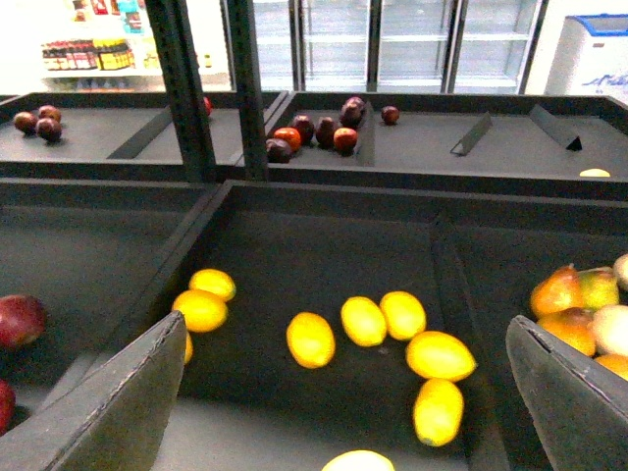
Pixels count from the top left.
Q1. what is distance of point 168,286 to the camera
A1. 64 cm

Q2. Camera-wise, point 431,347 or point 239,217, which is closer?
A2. Point 431,347

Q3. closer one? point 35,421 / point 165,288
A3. Point 35,421

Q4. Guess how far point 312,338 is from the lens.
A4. 55 cm

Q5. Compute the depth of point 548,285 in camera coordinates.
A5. 60 cm

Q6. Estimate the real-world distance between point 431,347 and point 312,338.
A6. 16 cm

